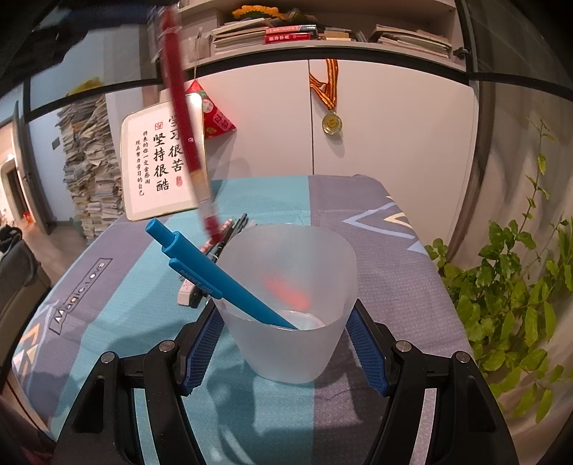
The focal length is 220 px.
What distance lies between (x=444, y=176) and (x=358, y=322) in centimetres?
70.1

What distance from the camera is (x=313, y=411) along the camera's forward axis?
0.120 m

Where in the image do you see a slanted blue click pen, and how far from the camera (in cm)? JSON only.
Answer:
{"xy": [215, 275], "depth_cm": 8.6}

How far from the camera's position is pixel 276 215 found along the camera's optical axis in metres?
0.345

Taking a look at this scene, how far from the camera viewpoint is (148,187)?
366 millimetres

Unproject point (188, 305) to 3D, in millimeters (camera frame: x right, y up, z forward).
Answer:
(-98, -62, 206)

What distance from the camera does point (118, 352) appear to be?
153 mm

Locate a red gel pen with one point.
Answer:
[186,143]

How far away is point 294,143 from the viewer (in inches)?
23.79

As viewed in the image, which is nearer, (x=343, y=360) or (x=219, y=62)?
(x=343, y=360)

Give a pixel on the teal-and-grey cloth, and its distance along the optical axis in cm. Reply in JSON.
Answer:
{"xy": [143, 304], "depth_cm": 20.7}

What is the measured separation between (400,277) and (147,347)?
0.271 m

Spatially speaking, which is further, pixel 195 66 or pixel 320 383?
pixel 195 66

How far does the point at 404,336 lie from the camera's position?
0.160 metres

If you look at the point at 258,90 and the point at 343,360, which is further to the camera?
the point at 258,90

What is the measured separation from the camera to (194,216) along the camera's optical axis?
36.5cm

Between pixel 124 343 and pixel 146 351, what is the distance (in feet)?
0.106

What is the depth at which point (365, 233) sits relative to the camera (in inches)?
11.47

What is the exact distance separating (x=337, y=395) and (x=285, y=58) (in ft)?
2.378

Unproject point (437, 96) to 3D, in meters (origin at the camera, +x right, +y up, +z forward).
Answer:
(0.435, 0.425, 0.408)

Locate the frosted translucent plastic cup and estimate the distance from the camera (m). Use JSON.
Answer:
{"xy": [290, 286], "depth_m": 0.157}
